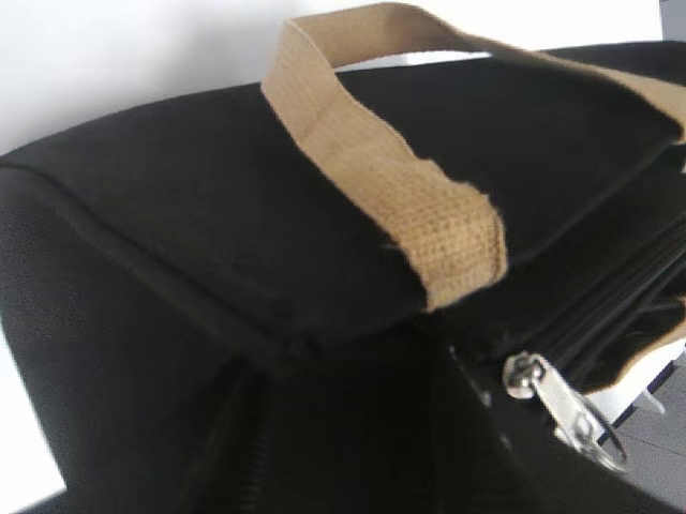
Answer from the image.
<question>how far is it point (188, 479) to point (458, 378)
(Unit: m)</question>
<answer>around 0.052 meters</answer>
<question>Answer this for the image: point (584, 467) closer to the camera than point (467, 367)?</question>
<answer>yep</answer>
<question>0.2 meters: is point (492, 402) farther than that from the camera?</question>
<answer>nope</answer>
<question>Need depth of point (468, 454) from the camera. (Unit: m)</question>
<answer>around 0.091 meters</answer>
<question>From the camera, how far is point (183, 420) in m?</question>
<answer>around 0.084 meters</answer>
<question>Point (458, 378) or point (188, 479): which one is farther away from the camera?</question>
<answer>point (458, 378)</answer>
